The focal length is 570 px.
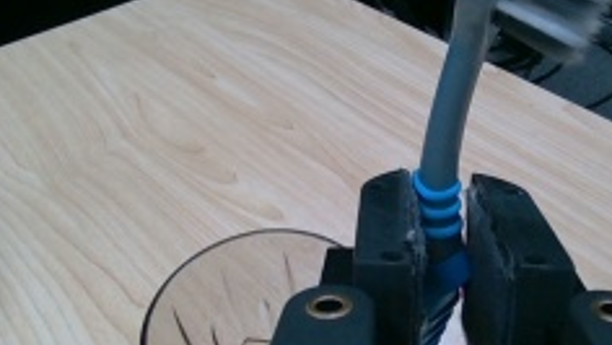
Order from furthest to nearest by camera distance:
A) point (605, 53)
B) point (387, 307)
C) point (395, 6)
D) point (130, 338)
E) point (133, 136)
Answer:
point (605, 53)
point (395, 6)
point (133, 136)
point (130, 338)
point (387, 307)

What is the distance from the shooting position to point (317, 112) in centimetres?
43.5

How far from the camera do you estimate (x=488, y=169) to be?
372 mm

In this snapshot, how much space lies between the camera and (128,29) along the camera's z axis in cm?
55.4

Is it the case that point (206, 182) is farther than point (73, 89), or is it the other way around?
point (73, 89)

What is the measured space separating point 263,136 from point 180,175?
0.065 meters

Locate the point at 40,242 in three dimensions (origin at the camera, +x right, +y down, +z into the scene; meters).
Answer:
(-0.156, 0.043, 0.362)

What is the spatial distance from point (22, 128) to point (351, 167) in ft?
0.810

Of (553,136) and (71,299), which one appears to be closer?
(71,299)

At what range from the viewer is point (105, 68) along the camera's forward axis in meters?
0.505

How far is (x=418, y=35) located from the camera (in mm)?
514

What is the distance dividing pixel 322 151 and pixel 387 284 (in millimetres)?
327

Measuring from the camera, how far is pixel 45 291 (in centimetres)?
33.3

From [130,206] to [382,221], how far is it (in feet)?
1.033

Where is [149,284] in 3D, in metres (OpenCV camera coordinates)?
(-0.086, 0.063, 0.329)

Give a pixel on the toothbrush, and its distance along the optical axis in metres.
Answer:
(455, 102), 0.085 metres

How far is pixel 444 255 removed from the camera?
0.307 ft

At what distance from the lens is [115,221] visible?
1.206ft
